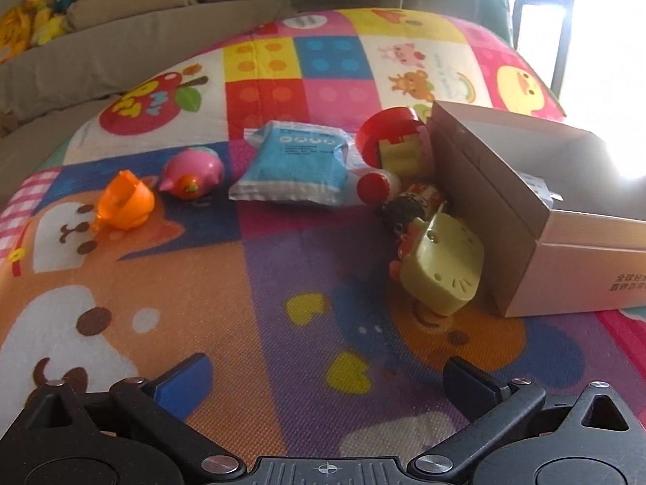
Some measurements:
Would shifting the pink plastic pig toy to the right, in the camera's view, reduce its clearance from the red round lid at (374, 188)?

yes

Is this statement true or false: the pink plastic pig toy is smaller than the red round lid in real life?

false

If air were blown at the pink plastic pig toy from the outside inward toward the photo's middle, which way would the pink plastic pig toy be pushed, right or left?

right

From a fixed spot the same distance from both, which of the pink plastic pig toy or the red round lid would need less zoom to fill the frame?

the pink plastic pig toy

